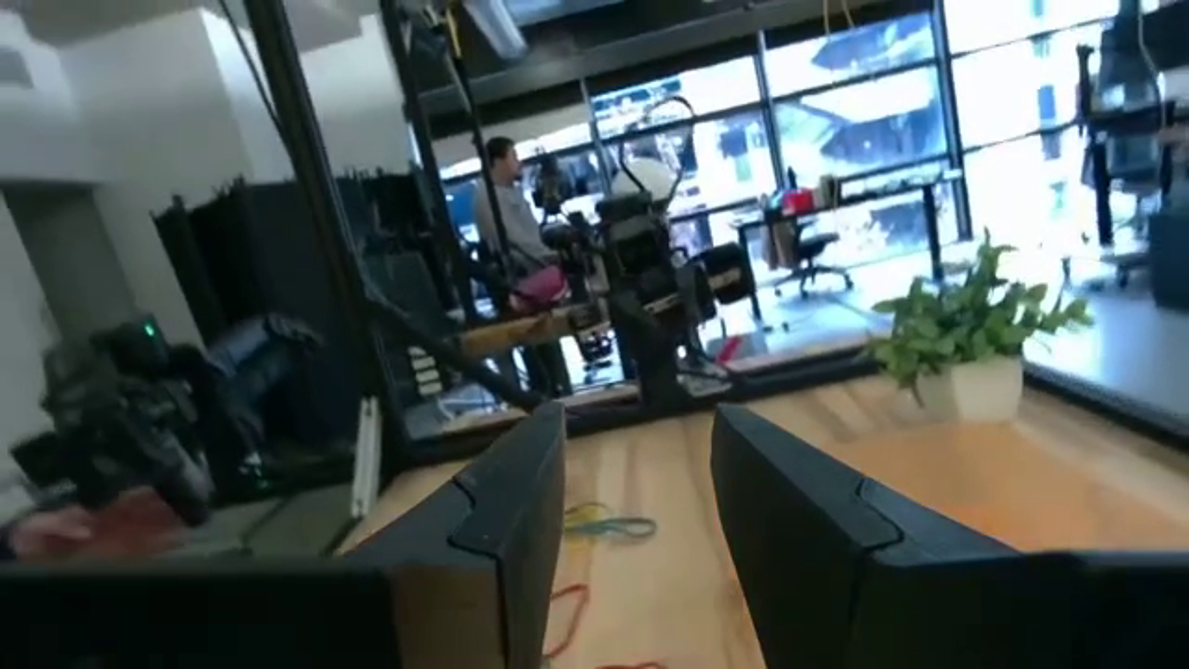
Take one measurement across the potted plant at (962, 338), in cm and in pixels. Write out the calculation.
Physical size: about 12.7 cm
Edge pixels: (914, 395), (1012, 280)
Size in pixels = sqrt((1012 - 914)^2 + (395 - 280)^2) = 151 px
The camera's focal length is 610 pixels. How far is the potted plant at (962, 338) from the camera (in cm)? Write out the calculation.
Distance = focal length * physical size / size in pixels = 610 * 12.7 / 151 = 51.3 cm
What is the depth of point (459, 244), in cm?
231.8
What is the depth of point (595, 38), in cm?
416.9
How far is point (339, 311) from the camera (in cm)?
75.1
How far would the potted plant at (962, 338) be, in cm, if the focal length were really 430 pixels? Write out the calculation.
Distance = focal length * physical size / size in pixels = 430 * 12.7 / 151 = 36.2 cm
